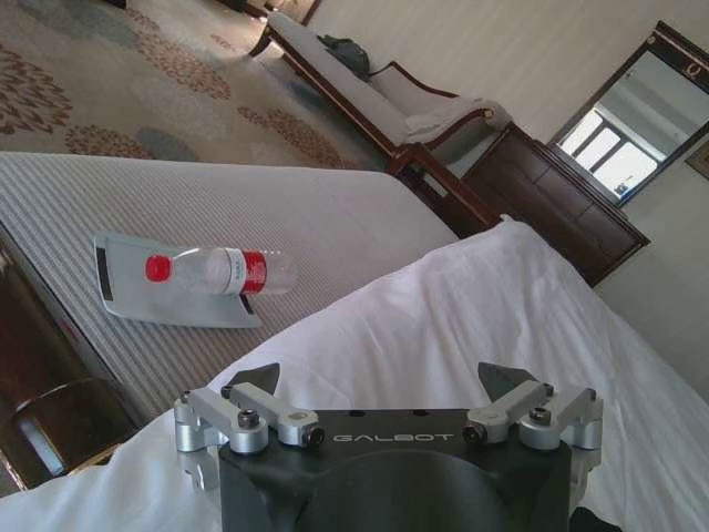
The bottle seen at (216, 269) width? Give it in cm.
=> roughly 6.1 centimeters
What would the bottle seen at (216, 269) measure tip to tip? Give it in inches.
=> roughly 8.3 inches
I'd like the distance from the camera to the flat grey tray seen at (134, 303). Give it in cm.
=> roughly 49.0 centimeters
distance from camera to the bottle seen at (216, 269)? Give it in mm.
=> roughly 556 millimeters
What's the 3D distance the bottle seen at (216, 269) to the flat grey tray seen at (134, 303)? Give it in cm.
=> roughly 10.4 centimeters
